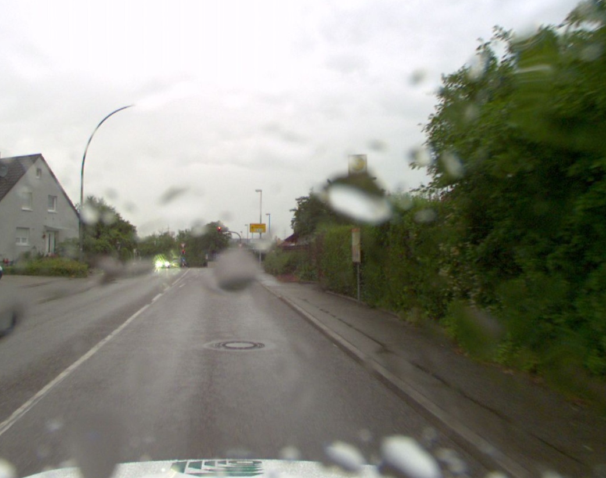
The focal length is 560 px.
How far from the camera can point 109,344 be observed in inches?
338

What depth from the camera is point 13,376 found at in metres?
6.27

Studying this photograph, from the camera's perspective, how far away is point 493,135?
553 cm

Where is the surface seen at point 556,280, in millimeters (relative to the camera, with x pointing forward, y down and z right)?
(6227, 426, 2466)

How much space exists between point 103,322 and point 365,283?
6270 millimetres

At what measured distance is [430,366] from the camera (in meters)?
6.98

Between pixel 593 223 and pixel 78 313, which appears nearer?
pixel 593 223

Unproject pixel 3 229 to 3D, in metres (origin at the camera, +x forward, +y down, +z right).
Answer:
(37.04, -0.65, -21.41)

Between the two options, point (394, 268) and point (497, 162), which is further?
point (394, 268)

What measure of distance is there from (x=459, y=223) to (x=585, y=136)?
3.46 metres

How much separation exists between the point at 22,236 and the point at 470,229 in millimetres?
38153

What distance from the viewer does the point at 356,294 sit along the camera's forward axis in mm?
14884

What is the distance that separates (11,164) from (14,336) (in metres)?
36.4

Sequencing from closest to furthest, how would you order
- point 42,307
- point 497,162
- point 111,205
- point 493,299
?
point 497,162 < point 493,299 < point 42,307 < point 111,205

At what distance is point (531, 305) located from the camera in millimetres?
6549

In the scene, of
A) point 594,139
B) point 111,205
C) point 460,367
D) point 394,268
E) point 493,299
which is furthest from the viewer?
point 111,205

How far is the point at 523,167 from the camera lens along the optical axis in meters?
5.62

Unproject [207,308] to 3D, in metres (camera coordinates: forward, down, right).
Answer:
(14.67, 1.81, -2.63)

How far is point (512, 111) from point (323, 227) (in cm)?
1459

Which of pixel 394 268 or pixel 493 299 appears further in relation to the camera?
pixel 394 268

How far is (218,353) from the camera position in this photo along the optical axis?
8193 mm

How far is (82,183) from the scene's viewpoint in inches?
1201

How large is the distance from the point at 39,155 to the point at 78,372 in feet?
126
